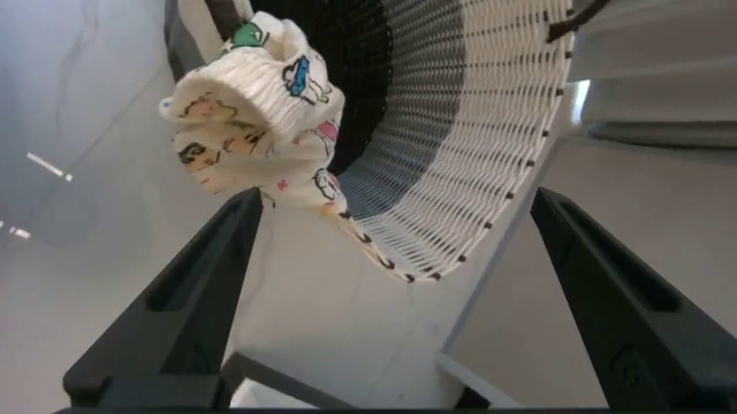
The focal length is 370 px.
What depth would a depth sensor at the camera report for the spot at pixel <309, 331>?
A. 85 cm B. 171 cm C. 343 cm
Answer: A
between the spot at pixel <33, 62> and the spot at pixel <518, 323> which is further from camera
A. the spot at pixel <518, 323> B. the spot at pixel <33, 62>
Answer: A
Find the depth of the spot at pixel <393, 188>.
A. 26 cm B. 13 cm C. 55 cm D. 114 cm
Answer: C
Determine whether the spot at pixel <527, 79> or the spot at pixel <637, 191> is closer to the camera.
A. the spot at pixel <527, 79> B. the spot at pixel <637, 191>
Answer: A
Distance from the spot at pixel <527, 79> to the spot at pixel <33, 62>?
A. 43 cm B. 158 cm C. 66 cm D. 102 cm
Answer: C
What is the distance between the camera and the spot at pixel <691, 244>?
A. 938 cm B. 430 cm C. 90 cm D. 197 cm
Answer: C
